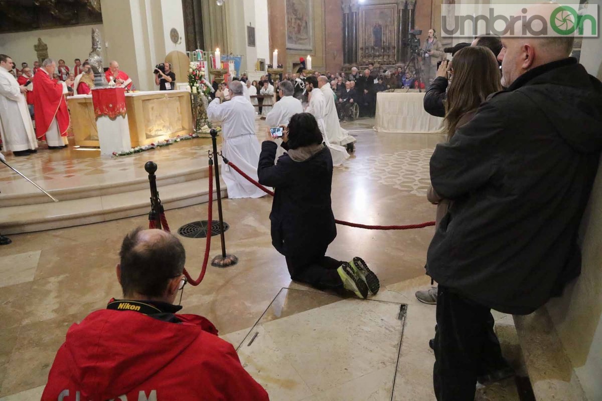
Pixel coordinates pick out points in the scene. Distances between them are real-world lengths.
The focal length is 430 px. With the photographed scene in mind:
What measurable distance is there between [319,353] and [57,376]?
5.78ft

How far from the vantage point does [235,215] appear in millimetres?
5699

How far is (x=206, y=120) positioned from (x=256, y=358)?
9.08 metres

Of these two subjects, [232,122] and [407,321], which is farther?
[232,122]

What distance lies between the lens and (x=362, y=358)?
8.68 ft

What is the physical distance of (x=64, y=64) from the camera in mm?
14461

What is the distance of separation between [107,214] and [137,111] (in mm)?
3546

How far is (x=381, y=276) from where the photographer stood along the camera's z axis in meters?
3.83

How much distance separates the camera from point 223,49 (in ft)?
56.1

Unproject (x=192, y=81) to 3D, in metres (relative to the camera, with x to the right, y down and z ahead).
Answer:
(-2.47, -2.71, 9.86)

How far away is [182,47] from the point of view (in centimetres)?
1342

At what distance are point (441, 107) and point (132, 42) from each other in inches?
459

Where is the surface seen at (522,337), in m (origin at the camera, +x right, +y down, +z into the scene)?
(0.99, 0.61, 1.93)

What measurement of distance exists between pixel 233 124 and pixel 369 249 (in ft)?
10.8

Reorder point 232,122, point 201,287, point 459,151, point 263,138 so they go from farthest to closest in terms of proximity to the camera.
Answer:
1. point 263,138
2. point 232,122
3. point 201,287
4. point 459,151

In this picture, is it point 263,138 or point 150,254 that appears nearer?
point 150,254

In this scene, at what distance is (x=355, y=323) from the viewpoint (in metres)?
3.03

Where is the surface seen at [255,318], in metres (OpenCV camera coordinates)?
(-0.34, 0.87, 3.19)

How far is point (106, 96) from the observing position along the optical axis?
7.67 m

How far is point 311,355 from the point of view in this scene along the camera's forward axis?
2.69 metres

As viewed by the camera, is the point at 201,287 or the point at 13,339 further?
the point at 201,287

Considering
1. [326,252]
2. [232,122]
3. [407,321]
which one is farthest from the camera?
[232,122]

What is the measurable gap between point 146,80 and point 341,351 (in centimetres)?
1188
